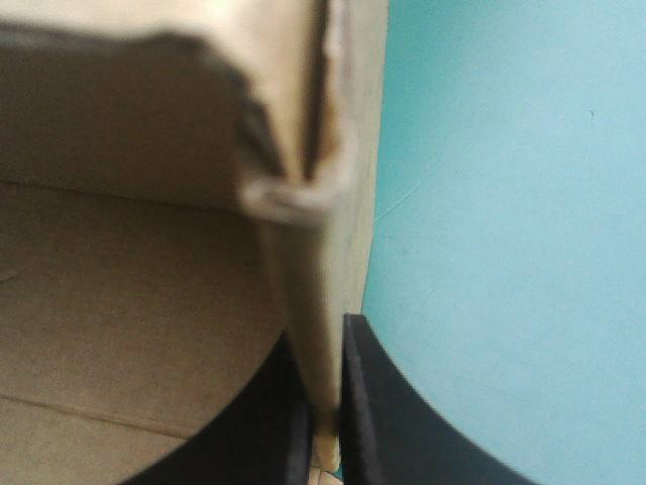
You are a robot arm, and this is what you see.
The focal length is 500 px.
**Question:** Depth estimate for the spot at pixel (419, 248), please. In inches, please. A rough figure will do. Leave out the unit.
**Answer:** 9

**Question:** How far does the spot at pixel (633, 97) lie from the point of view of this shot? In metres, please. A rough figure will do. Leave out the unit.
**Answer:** 0.25

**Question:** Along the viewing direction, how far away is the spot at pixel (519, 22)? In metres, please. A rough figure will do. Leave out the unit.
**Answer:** 0.28

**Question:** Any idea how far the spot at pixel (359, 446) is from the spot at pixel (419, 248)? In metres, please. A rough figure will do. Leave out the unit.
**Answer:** 0.16

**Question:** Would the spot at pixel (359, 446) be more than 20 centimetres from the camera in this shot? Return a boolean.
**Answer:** False

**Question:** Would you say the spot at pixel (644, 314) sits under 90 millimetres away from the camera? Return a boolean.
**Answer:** False

